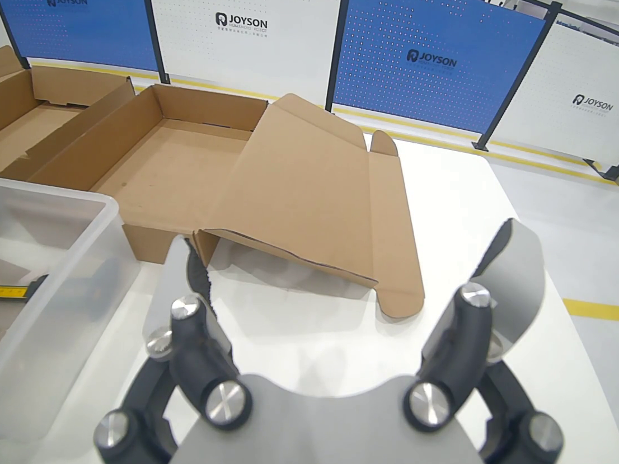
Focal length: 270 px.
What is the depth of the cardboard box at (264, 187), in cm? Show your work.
Real size ≈ 48.2 cm
Endpoints: (71, 144), (410, 221)
Apparent size = sqrt((410 - 71)^2 + (221 - 144)^2) = 348 px
Distance from the camera = focal length * real size / apparent size = 270 * 48.2 / 348 = 37.4 cm
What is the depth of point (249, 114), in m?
0.500
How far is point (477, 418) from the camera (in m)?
0.246
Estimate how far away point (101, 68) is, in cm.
233.6
